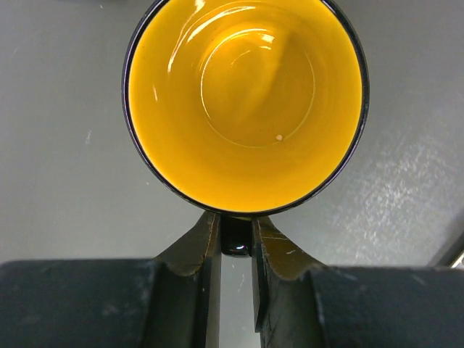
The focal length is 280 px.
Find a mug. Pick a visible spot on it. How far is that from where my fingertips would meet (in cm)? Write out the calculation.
Where the fingertips would meet: at (237, 211), depth ≈ 14.9 cm
Mug: at (245, 93), depth ≈ 14.9 cm
Ahead = object depth - fingertip depth = 14.9 - 14.9 = 0.0 cm
Right of the fingertips ≈ 0.4 cm
Down from the fingertips ≈ -6.2 cm
Distance = √(ahead² + right² + down²) = √(0.0² + 0.4² + (-6.2)²) = 6.2 cm
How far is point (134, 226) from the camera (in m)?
0.25
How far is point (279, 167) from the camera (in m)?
0.13
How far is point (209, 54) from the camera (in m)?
0.14
